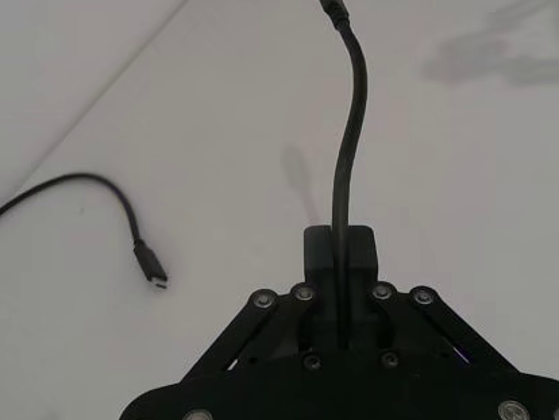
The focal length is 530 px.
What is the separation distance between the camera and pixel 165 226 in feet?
1.143

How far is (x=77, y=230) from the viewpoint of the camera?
38.6cm

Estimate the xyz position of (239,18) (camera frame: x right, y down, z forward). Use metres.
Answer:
(-0.034, -0.165, 0.460)

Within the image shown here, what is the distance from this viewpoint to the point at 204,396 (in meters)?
0.113

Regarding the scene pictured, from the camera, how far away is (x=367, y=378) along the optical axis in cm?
11.3

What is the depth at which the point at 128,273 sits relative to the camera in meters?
0.344

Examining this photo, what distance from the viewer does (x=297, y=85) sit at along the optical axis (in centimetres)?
37.2

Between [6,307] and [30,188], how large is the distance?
0.362 ft

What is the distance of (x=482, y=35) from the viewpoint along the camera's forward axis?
0.331 metres

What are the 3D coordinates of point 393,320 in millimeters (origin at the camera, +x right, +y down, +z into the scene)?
(31, 30, 143)

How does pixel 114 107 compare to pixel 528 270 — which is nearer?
pixel 528 270

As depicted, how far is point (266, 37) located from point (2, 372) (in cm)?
30.0

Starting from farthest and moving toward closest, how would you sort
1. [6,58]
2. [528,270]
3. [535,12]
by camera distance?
[6,58] > [535,12] > [528,270]

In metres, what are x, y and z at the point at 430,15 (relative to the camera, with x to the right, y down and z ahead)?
(0.105, -0.136, 0.363)

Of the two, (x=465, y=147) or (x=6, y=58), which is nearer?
(x=465, y=147)

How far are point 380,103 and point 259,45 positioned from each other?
5.33 inches

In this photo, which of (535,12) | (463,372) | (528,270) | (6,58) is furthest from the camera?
(6,58)

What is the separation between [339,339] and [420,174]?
0.536ft

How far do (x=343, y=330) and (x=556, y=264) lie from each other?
13.4cm

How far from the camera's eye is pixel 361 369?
0.115m

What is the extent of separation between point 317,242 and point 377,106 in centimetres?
18.8

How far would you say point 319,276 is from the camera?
0.520 ft
